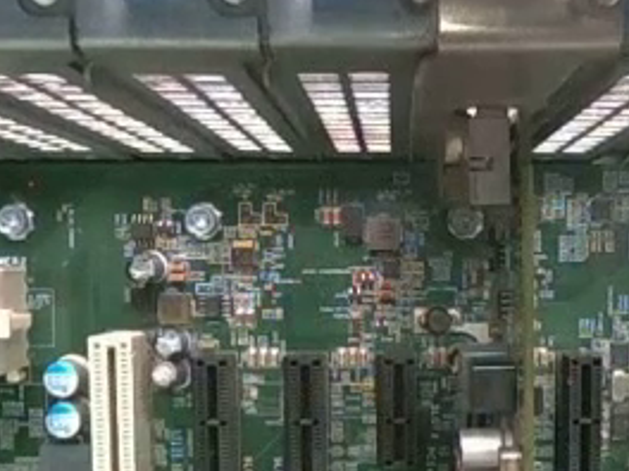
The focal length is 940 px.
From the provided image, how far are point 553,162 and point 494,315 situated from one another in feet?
0.120

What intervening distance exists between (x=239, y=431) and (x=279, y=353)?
0.020m

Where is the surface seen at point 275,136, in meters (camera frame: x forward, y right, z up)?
(0.180, -0.007, 0.018)

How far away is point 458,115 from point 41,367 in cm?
11.8

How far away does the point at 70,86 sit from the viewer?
130mm

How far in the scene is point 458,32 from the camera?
0.105 m

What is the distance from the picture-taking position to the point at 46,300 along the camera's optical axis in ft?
0.718

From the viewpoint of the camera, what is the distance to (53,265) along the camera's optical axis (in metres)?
0.219

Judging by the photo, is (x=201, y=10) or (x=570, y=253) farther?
(x=570, y=253)

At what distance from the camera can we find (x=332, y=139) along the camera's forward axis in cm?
18.3

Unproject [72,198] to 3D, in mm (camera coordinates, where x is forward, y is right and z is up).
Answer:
(220, -53, 8)

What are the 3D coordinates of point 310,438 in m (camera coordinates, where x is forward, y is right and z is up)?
(0.212, -0.001, -0.046)

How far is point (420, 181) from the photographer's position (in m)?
0.213

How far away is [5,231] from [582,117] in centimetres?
13.3

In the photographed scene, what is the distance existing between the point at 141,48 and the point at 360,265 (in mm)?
111

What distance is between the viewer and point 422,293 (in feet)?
0.695

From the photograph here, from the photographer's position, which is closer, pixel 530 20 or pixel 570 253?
pixel 530 20

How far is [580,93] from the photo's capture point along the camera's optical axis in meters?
0.131

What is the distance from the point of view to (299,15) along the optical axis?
0.107 m

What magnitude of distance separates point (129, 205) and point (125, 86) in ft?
0.298
